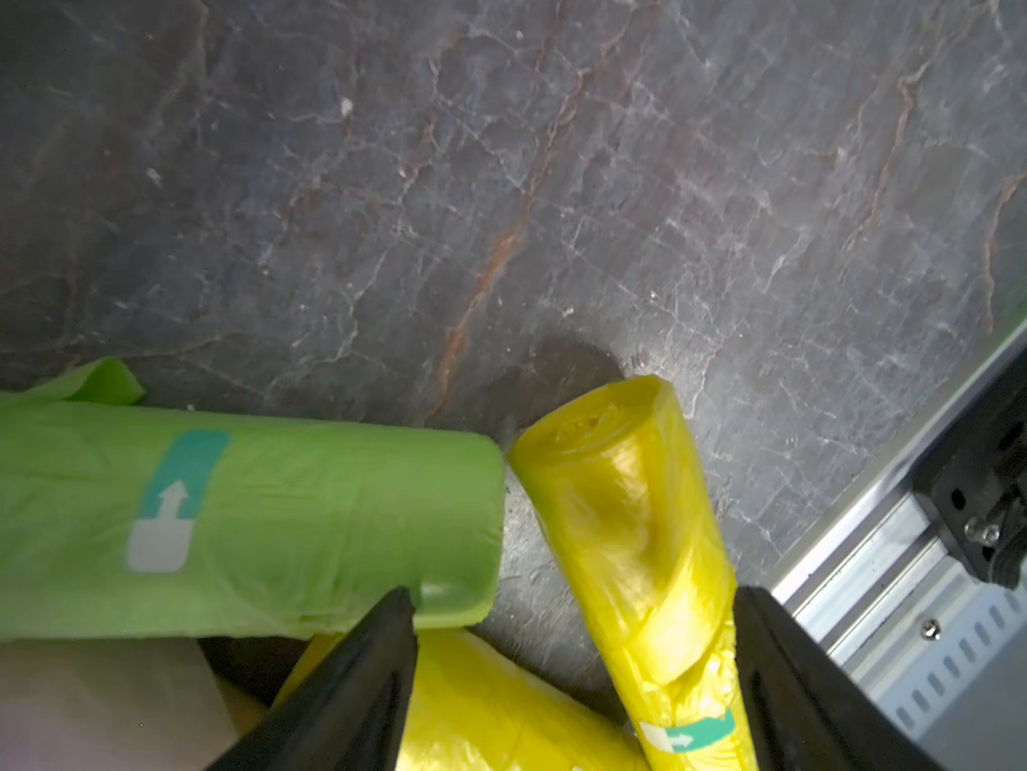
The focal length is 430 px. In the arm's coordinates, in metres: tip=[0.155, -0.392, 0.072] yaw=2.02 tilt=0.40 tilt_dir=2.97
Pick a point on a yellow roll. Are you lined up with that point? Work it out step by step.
Yellow roll: at (628, 508)
Where the gripper would land: (528, 501)
Gap right in the image ~ 0.018 m
Gap up in the image ~ 0.017 m
Image right, in the arm's axes = (cos(yaw), sin(yaw)) = (cos(2.02), sin(2.02)) = (-0.434, 0.901)
Image up, in the arm's axes = (-sin(yaw), cos(yaw)) = (-0.901, -0.434)
Move = gap right * image right + gap up * image up = 0.018 * (-0.434, 0.901) + 0.017 * (-0.901, -0.434) = (-0.023, 0.009) m
Goal = tip + move = (0.155, -0.392) + (-0.023, 0.009) = (0.132, -0.383) m
Distance to move = sqrt((-0.023)**2 + 0.009**2) = 0.025 m
Lined up (within 0.02 m)? 0.025 >= 0.02, so no
